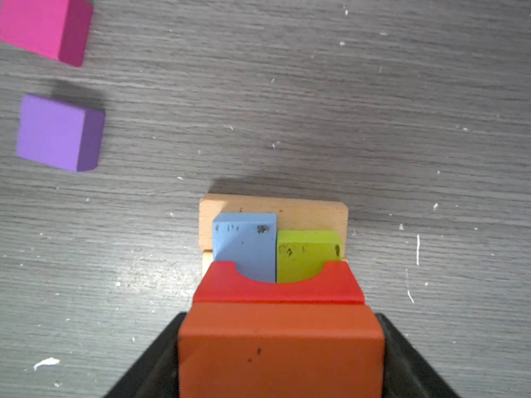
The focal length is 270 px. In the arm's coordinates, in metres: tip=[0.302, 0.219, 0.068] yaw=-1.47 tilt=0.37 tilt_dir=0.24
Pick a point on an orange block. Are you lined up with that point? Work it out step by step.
Orange block: pixel (261, 356)
Going straight down, the gripper lands at: (279, 325)
Gap right in the picture: about -0.004 m
Gap up in the picture: about 0.004 m
Picture right, in the arm's axes = (cos(yaw), sin(yaw)) = (cos(-1.47), sin(-1.47)) = (0.101, -0.995)
Picture up, in the arm's axes = (-sin(yaw), cos(yaw)) = (0.995, 0.101)
Move = gap right * picture right + gap up * picture up = -0.004 * (0.101, -0.995) + 0.004 * (0.995, 0.101) = (0.004, 0.004) m
Goal = tip + move = (0.302, 0.219) + (0.004, 0.004) = (0.306, 0.223) m
Length of the move = sqrt(0.004^2 + 0.004^2) = 0.006 m
Lined up (within 0.02 m)? 0.006 < 0.02, so yes
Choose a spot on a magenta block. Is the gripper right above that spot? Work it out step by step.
Magenta block: pixel (44, 16)
Going straight down, the gripper lands at: (279, 325)
Gap right in the picture: about -0.109 m
Gap up in the picture: about 0.115 m
Picture right, in the arm's axes = (cos(yaw), sin(yaw)) = (cos(-1.47), sin(-1.47)) = (0.101, -0.995)
Picture up, in the arm's axes = (-sin(yaw), cos(yaw)) = (0.995, 0.101)
Move = gap right * picture right + gap up * picture up = -0.109 * (0.101, -0.995) + 0.115 * (0.995, 0.101) = (0.103, 0.120) m
Goal = tip + move = (0.302, 0.219) + (0.103, 0.120) = (0.405, 0.339) m
Length of the move = sqrt(0.103^2 + 0.120^2) = 0.158 m
Lined up (within 0.02 m)? 0.158 >= 0.02, so no
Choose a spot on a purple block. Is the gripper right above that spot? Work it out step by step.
Purple block: pixel (59, 128)
Going straight down, the gripper lands at: (279, 325)
Gap right in the picture: about -0.107 m
Gap up in the picture: about 0.066 m
Picture right, in the arm's axes = (cos(yaw), sin(yaw)) = (cos(-1.47), sin(-1.47)) = (0.101, -0.995)
Picture up, in the arm's axes = (-sin(yaw), cos(yaw)) = (0.995, 0.101)
Move = gap right * picture right + gap up * picture up = -0.107 * (0.101, -0.995) + 0.066 * (0.995, 0.101) = (0.055, 0.113) m
Goal = tip + move = (0.302, 0.219) + (0.055, 0.113) = (0.357, 0.332) m
Length of the move = sqrt(0.055^2 + 0.113^2) = 0.126 m
Lined up (within 0.02 m)? 0.126 >= 0.02, so no
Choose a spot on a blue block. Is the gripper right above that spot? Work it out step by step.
Blue block: pixel (243, 231)
Going straight down, the gripper lands at: (279, 325)
Gap right in the picture: about -0.018 m
Gap up in the picture: about 0.023 m
Picture right, in the arm's axes = (cos(yaw), sin(yaw)) = (cos(-1.47), sin(-1.47)) = (0.101, -0.995)
Picture up, in the arm's axes = (-sin(yaw), cos(yaw)) = (0.995, 0.101)
Move = gap right * picture right + gap up * picture up = -0.018 * (0.101, -0.995) + 0.023 * (0.995, 0.101) = (0.021, 0.020) m
Goal = tip + move = (0.302, 0.219) + (0.021, 0.020) = (0.323, 0.239) m
Length of the move = sqrt(0.021^2 + 0.020^2) = 0.029 m
Lined up (within 0.02 m)? 0.029 >= 0.02, so no
